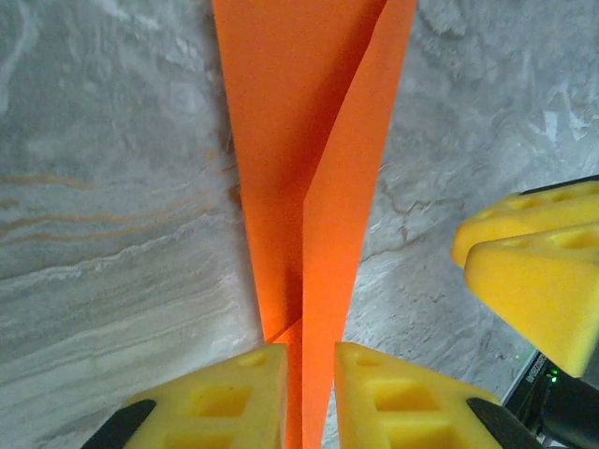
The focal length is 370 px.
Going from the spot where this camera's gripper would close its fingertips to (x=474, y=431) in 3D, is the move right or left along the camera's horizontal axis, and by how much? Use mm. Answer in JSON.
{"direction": "right", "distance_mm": 24}

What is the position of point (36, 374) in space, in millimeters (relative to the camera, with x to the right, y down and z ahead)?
(-56, 31, 76)

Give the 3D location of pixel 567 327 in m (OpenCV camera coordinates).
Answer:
(0.070, 0.027, 0.097)

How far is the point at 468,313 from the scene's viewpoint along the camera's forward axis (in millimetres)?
220

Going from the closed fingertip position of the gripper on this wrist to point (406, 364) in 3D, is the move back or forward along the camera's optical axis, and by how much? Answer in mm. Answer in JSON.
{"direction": "back", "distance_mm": 17}

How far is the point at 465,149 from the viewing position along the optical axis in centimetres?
18.2

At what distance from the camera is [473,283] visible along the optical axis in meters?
0.118

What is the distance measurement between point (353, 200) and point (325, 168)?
0.018 metres

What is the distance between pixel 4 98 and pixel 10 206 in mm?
19

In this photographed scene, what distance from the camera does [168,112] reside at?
85 millimetres

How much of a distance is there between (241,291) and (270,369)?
0.119 ft

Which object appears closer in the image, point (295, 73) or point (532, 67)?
point (295, 73)

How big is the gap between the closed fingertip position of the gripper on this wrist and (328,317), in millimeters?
39

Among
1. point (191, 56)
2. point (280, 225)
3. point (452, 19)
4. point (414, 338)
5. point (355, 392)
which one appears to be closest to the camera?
point (355, 392)

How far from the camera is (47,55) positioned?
0.068 meters

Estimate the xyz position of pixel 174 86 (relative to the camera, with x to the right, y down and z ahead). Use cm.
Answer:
(-3.0, -3.2, 8.5)

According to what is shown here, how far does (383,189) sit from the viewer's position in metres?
0.143

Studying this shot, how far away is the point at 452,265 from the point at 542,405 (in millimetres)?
232

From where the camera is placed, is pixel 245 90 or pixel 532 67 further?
pixel 532 67

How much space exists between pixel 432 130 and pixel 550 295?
8.6 centimetres

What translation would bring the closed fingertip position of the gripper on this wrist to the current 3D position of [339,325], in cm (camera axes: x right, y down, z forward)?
(1.2, 0.2, 4.3)

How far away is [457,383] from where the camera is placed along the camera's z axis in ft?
0.222

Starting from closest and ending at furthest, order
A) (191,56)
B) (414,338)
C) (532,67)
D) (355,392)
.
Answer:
1. (355,392)
2. (191,56)
3. (414,338)
4. (532,67)

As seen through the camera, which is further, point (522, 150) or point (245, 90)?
point (522, 150)

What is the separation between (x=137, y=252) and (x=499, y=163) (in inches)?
8.01

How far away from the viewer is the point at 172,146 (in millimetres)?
87

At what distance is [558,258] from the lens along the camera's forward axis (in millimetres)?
97
